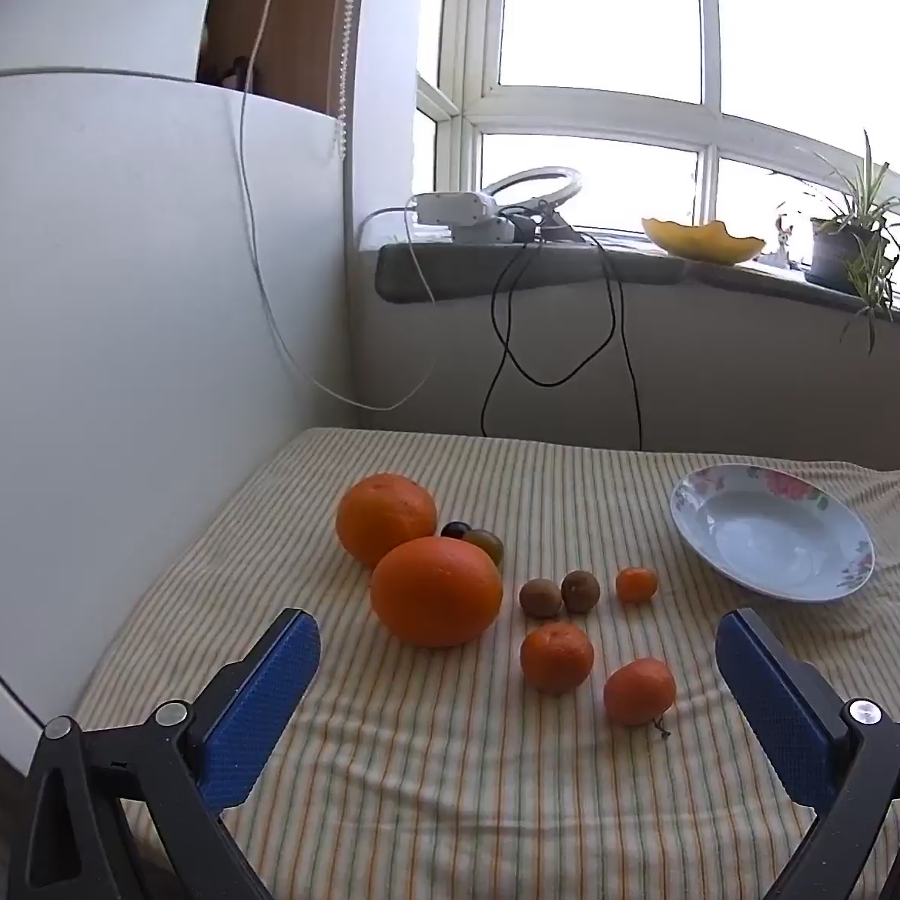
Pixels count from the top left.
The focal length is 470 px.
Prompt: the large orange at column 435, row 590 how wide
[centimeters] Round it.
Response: Looks like 7 cm.

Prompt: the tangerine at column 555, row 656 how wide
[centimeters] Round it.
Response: Looks like 4 cm.

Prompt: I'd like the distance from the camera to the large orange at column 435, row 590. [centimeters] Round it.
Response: Approximately 24 cm.

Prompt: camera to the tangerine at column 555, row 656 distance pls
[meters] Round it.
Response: 0.23 m or so.

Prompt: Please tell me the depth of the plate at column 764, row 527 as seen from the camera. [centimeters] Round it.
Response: Its depth is about 37 cm.

